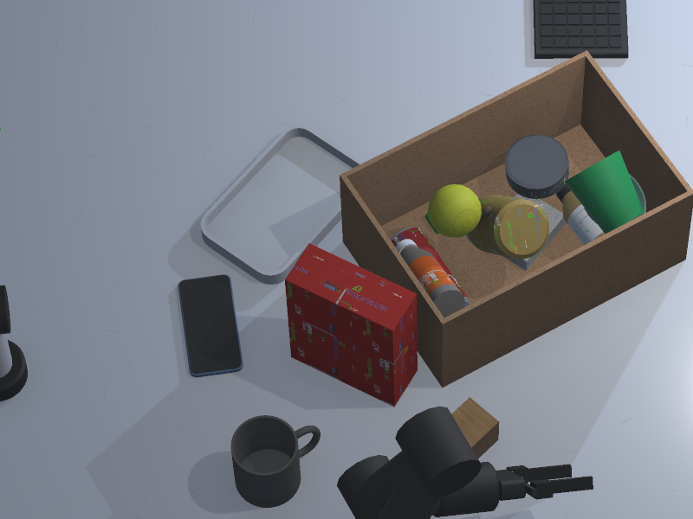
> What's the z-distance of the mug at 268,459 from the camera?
Roughly 4.09 m.
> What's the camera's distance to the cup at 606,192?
Looks like 4.09 m.
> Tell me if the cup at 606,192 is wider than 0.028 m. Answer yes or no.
yes
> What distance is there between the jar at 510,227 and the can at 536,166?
Around 0.15 m, point to point.
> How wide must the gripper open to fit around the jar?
My estimate is 0.09 m.
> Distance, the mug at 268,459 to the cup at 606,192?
The distance is about 0.56 m.
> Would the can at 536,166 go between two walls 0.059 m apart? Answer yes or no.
no
